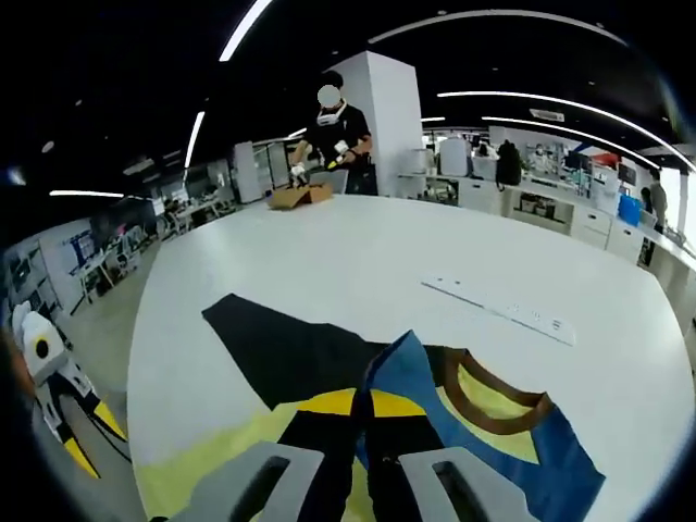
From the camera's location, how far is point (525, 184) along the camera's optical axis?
1820mm

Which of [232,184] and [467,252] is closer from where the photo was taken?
[467,252]

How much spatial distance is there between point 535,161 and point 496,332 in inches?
222.40

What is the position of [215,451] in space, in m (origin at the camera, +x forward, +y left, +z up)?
(0.156, 0.147, -0.177)

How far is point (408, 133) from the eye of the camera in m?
2.534

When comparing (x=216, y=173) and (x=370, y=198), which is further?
(x=216, y=173)

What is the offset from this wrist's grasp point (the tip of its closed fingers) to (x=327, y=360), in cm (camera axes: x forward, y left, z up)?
(13.8, 4.6, -4.0)

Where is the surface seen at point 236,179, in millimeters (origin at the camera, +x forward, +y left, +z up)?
(4823, 3027, 2554)

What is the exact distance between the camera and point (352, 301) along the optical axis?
0.384 meters

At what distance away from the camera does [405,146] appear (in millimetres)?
2581

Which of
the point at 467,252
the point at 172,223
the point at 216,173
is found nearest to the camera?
the point at 467,252

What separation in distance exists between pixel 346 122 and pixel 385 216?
90.2 centimetres

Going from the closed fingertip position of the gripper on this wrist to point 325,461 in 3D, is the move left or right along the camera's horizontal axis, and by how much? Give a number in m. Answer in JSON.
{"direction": "left", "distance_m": 0.020}

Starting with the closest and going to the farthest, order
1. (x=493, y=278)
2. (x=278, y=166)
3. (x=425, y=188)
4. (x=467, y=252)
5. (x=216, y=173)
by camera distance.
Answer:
(x=493, y=278) → (x=467, y=252) → (x=425, y=188) → (x=216, y=173) → (x=278, y=166)

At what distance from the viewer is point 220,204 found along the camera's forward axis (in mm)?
4414

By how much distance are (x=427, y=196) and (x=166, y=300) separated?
2.881 meters

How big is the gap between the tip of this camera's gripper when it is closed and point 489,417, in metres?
0.150

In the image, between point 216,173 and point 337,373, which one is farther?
point 216,173

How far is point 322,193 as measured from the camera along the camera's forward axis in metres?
1.208

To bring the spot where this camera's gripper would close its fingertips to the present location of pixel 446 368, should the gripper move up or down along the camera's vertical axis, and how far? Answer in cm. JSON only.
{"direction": "down", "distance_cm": 4.2}

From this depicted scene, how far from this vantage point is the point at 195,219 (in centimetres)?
404.1

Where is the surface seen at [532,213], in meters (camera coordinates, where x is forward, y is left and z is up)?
(3.316, -3.340, 1.291)

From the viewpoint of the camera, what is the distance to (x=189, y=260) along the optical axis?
69.7cm

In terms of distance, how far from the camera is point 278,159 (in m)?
5.222

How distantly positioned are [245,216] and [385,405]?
1376mm

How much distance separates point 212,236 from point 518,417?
1.229m

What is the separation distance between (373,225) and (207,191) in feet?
18.785
